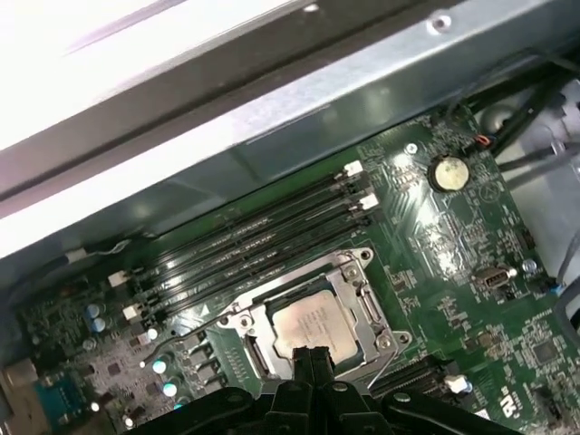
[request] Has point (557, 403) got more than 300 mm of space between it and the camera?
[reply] No.
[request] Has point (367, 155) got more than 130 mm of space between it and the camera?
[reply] Yes.
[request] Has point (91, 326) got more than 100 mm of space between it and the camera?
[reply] Yes.
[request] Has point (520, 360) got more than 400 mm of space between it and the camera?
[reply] No.
